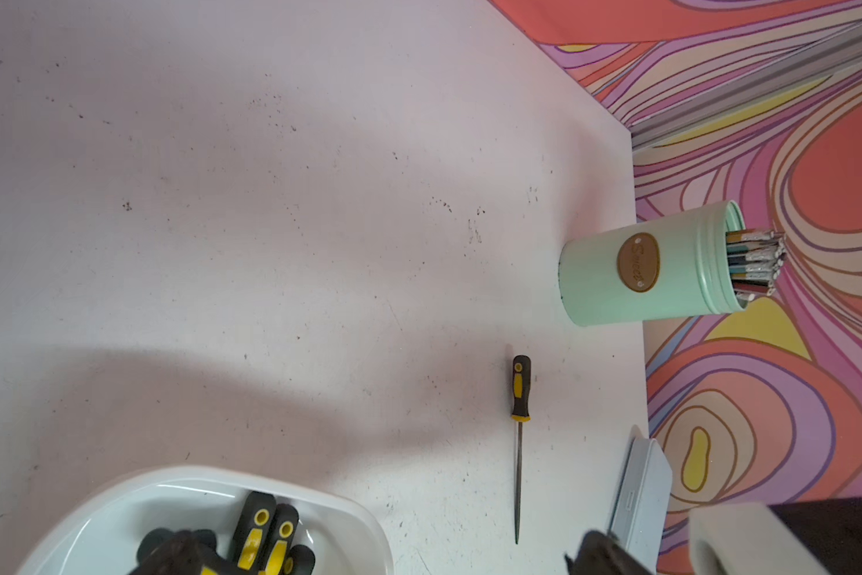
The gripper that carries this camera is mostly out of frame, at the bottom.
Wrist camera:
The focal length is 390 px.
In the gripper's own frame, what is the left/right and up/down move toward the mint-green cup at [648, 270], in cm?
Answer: 26.7 centimeters right, 3.7 centimeters down
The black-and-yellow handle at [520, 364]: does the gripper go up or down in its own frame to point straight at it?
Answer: down
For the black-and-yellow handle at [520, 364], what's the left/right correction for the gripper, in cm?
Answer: 13.4 centimeters right
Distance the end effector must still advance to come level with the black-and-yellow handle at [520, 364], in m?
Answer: around 0.269 meters
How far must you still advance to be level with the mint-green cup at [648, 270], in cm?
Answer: around 31.8 centimeters
